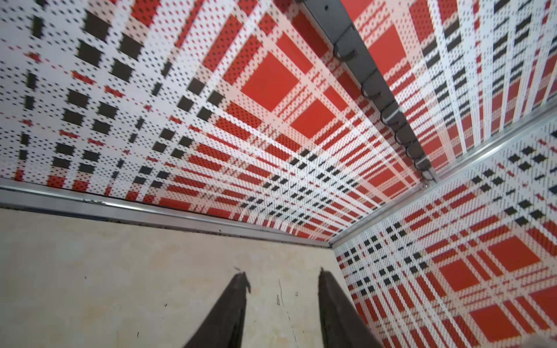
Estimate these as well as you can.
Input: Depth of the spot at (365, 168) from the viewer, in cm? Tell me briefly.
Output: The camera is separated from the spot at (365, 168) by 55.8 centimetres.
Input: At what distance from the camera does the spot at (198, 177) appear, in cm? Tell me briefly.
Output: From where the picture was taken, the spot at (198, 177) is about 43.2 centimetres away.
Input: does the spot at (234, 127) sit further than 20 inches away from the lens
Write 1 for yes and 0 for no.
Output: 0
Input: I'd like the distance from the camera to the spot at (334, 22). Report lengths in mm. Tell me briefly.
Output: The z-distance from the camera to the spot at (334, 22) is 226 millimetres.
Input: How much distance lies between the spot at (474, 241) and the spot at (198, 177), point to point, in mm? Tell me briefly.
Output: The spot at (474, 241) and the spot at (198, 177) are 803 millimetres apart.
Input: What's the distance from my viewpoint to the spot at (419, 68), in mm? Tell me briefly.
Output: The distance from the camera to the spot at (419, 68) is 349 millimetres.
